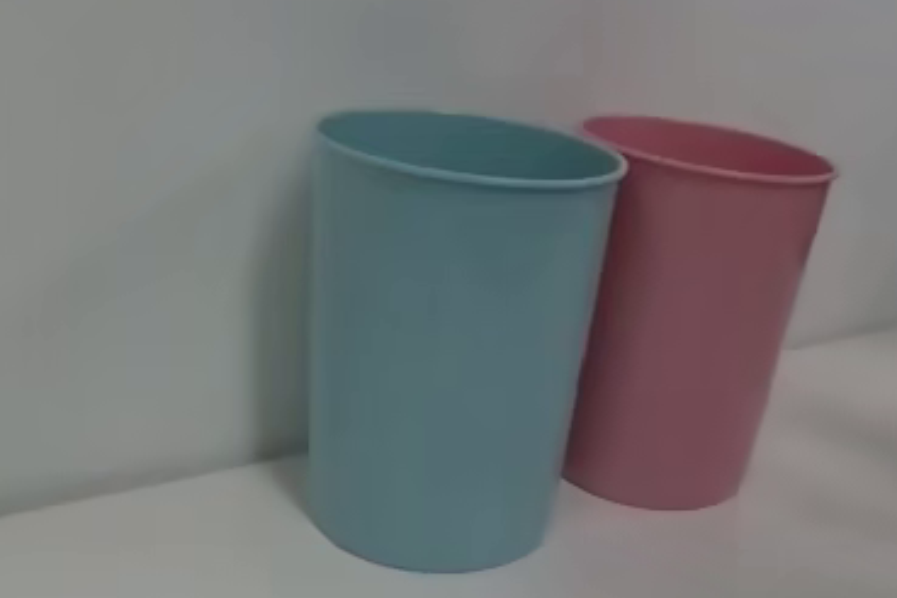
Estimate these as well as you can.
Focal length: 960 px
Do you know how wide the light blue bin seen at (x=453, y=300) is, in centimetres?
13.7
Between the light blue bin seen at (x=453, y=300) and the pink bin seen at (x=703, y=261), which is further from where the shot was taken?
pink bin
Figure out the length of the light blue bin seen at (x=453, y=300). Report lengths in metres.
0.266
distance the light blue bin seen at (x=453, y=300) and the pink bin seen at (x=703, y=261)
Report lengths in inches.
6.3
